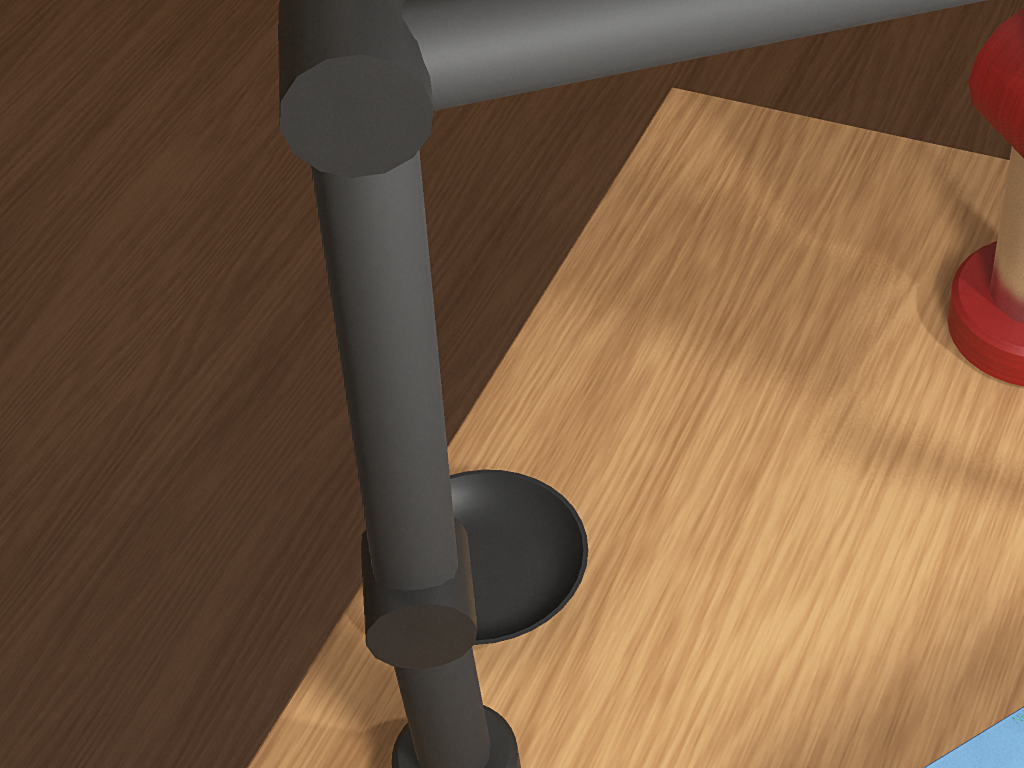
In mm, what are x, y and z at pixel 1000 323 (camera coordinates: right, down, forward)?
(310, -38, 1119)

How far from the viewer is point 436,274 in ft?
8.062

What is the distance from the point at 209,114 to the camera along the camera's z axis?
108.12 inches

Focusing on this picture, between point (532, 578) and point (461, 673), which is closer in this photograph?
point (461, 673)

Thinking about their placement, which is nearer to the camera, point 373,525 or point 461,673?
point 373,525

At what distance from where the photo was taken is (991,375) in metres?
1.131

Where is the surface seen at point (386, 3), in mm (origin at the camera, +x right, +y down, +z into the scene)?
(-43, -130, 600)

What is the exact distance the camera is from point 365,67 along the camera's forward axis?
0.579m

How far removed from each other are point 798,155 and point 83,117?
173.5 cm

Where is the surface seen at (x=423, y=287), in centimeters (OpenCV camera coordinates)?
(-3.4, -3.7, 67.8)

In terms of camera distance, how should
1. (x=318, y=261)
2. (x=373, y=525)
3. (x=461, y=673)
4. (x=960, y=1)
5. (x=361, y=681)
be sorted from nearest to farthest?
1. (x=960, y=1)
2. (x=373, y=525)
3. (x=461, y=673)
4. (x=361, y=681)
5. (x=318, y=261)

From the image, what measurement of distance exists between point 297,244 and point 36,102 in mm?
586

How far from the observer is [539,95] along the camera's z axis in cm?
270.4

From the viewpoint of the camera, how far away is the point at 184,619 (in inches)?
82.54

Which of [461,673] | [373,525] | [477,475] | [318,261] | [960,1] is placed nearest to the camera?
[960,1]

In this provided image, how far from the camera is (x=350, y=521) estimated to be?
2.174 metres

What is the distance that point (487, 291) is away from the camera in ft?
7.957

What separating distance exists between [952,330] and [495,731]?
1.383 ft

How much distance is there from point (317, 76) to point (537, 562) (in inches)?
21.01

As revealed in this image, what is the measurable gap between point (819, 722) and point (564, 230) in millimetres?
1573

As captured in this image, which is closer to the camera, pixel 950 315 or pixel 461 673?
pixel 461 673

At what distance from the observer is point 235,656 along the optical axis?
2.054 meters

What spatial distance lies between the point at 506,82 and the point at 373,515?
0.231 metres
